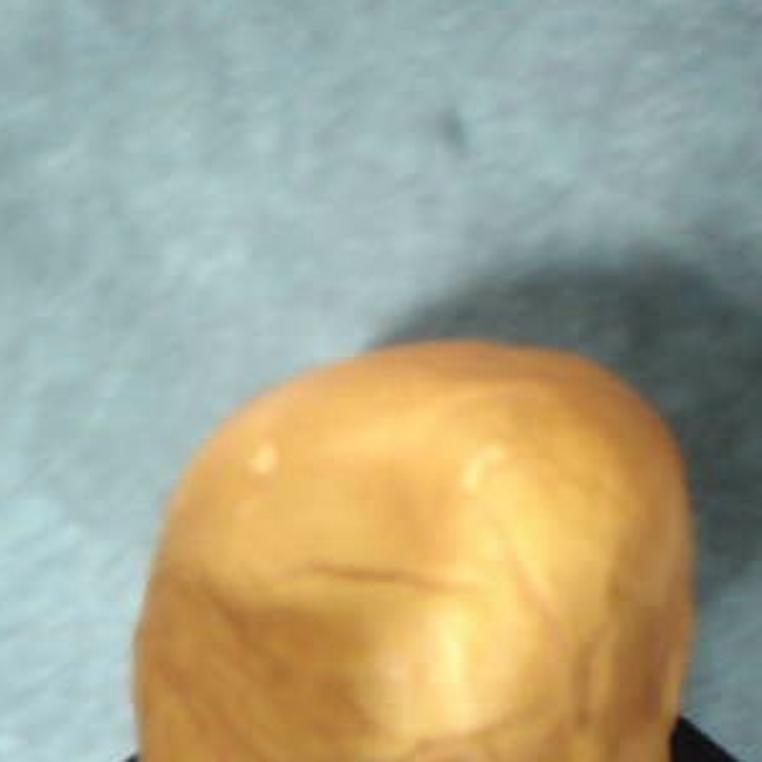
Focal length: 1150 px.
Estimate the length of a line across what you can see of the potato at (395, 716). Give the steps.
True size ~ 4.3 cm
Edges: (136, 716), (676, 716)
Apparent size = 676 - 136 = 540 px
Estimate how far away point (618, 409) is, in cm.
9.3
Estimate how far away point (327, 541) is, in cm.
8.3
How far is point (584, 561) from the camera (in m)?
0.084
